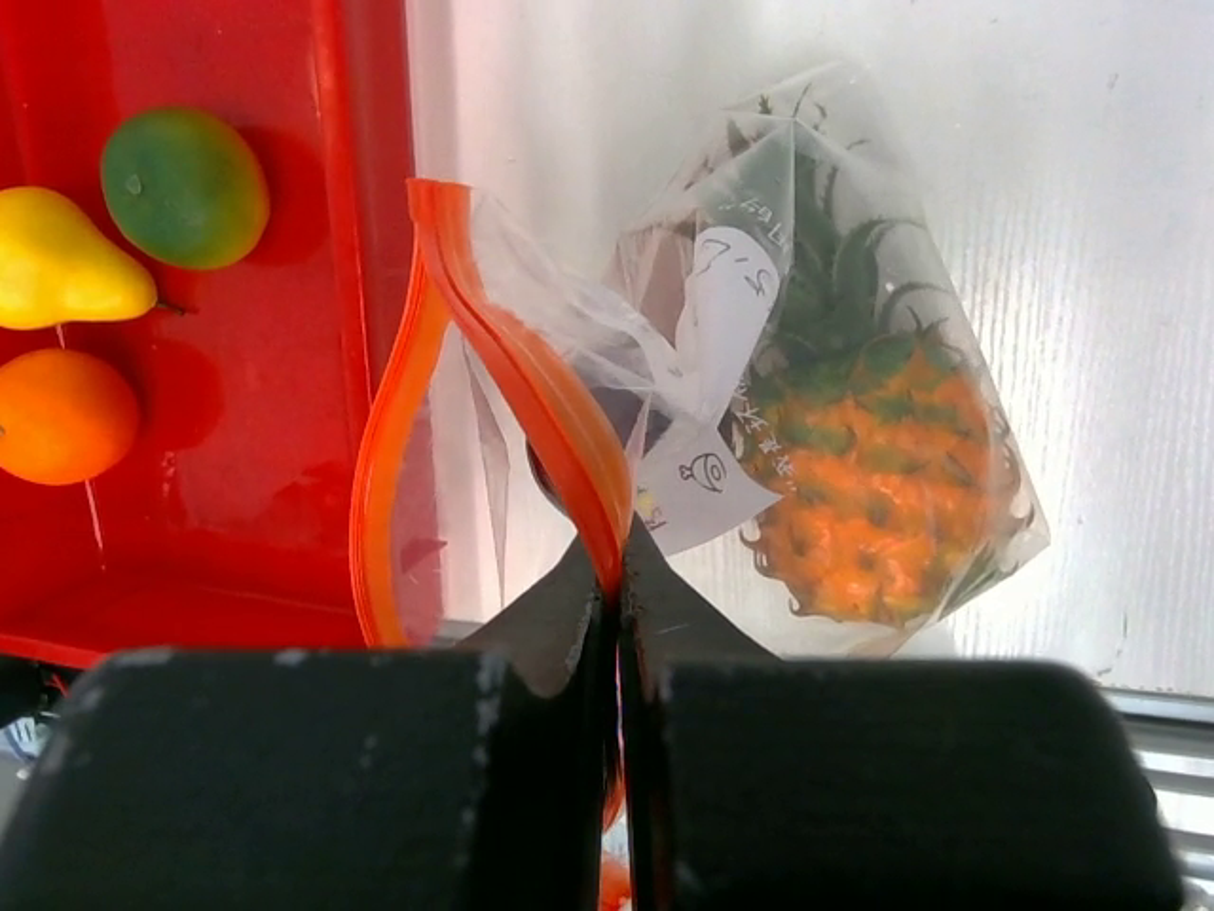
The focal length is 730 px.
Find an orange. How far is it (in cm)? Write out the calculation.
Location: (69, 409)
Opposite edges: (70, 352), (70, 483)
Apparent size = 483 − 352 = 131 px
True size ≈ 7.4 cm
Depth = focal length × true size ÷ apparent size = 730 × 7.4 ÷ 131 = 41.2 cm
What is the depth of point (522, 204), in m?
0.364
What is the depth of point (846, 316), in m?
0.295
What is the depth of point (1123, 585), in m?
0.326
